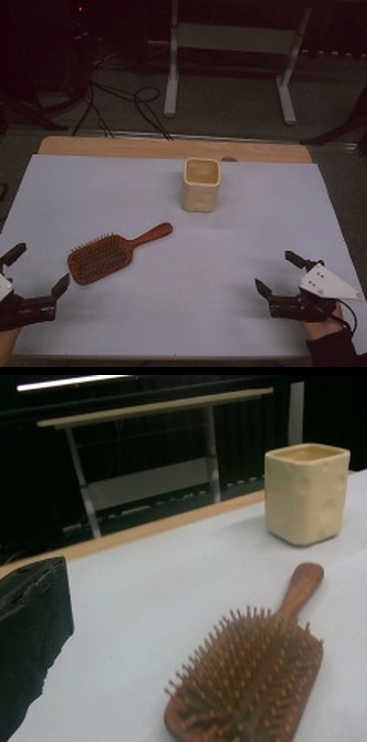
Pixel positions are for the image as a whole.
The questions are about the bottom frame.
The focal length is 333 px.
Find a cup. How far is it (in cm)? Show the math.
Position in the image: (306, 493)
Edges: (264, 494), (344, 494)
Size in pixels = 344 − 264 = 80 px
Real size ≈ 9.8 cm
Distance = focal length × real size / size in pixels = 333 × 9.8 / 80 = 40.8 cm
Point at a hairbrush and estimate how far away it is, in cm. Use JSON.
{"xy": [251, 670], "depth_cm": 22.1}
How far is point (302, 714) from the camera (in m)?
0.23
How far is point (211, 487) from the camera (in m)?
2.01
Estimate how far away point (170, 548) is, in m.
0.47
